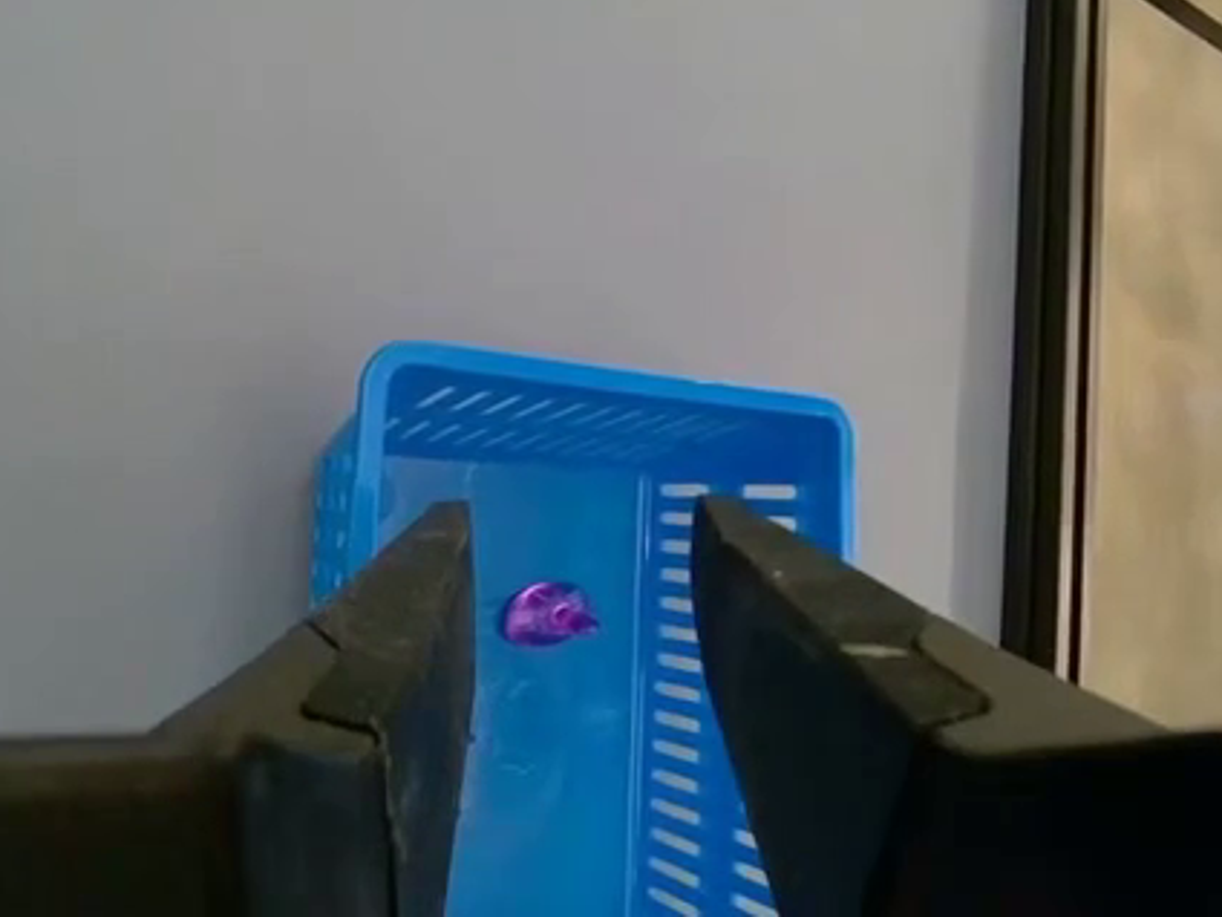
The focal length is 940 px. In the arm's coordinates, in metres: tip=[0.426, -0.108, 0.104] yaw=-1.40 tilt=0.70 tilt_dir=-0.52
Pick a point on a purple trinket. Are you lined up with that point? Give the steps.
Purple trinket: at (551, 612)
Going straight down, the gripper lands at: (313, 550)
Gap right in the picture ~ 0.055 m
Gap up in the picture ~ -0.015 m
Picture right, in the arm's axes = (cos(yaw), sin(yaw)) = (cos(-1.40), sin(-1.40)) = (0.170, -0.985)
Picture up, in the arm's axes = (-sin(yaw), cos(yaw)) = (0.985, 0.170)
Move = gap right * picture right + gap up * picture up = 0.055 * (0.170, -0.985) + (-0.015) * (0.985, 0.170) = (-0.005, -0.057) m
Goal = tip + move = (0.426, -0.108) + (-0.005, -0.057) = (0.421, -0.165) m
Length of the move = sqrt((-0.005)**2 + (-0.057)**2) = 0.057 m
Lined up (within 0.02 m)? 0.057 >= 0.02, so no
